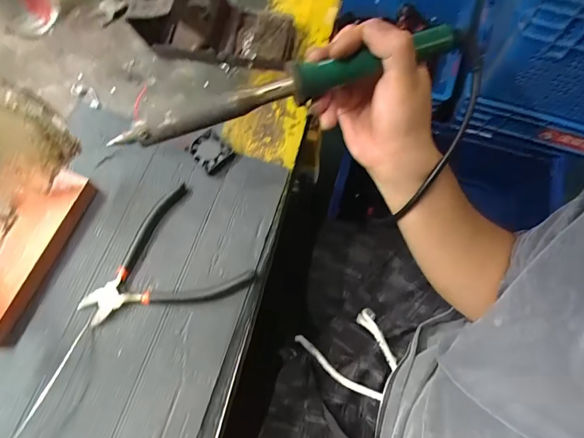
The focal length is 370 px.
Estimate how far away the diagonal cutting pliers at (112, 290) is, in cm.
35.3
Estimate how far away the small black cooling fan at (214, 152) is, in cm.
39.9
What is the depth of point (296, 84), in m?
0.265
